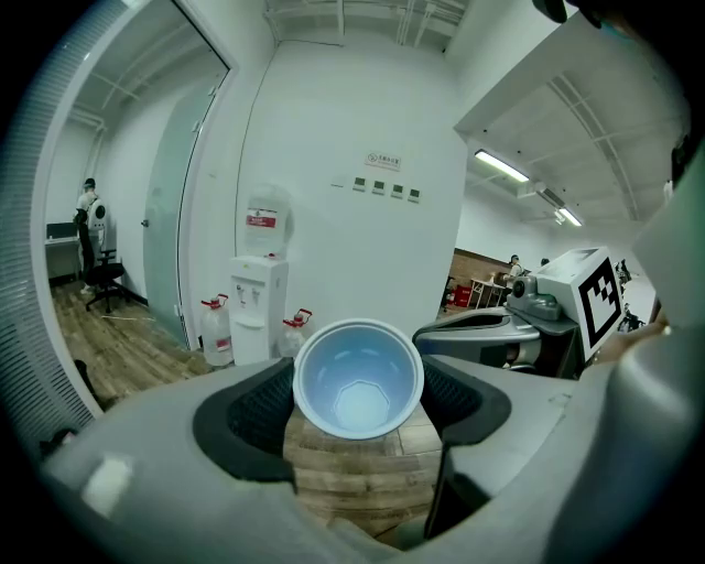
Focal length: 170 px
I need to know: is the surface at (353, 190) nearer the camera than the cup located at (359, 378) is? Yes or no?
No
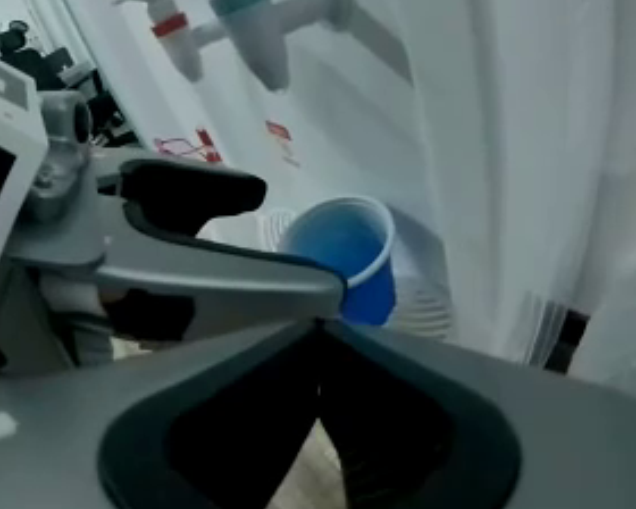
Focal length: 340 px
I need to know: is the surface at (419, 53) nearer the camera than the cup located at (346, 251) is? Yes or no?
Yes
